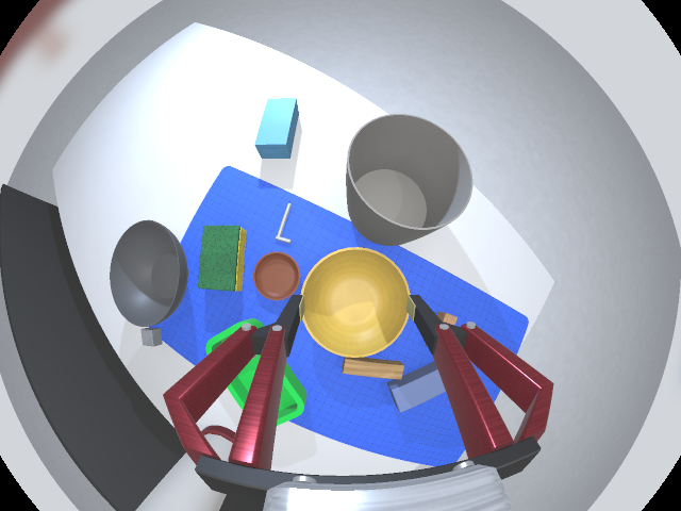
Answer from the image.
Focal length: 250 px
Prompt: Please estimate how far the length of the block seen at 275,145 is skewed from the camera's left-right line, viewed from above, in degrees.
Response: 86

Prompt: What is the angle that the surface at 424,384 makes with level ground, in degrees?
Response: 0

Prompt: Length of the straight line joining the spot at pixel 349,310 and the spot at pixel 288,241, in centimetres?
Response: 12

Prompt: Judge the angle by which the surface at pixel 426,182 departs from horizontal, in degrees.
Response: 85

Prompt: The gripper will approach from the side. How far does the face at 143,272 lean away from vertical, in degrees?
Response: 46

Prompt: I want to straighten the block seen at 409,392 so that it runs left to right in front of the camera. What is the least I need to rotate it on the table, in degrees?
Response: 20

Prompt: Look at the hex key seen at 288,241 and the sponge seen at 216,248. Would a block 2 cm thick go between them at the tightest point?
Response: Yes.

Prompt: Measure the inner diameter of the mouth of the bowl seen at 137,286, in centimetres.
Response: 14

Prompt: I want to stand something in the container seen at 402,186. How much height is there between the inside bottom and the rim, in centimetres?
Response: 12

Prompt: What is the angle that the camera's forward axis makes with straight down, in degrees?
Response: 8

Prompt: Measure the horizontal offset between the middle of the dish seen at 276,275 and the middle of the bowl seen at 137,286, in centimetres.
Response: 19

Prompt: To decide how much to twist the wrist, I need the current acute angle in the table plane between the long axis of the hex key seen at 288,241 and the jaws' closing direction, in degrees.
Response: 75

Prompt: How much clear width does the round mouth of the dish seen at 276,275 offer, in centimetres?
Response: 6

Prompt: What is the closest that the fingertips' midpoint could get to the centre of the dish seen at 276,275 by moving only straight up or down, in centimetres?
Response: 9

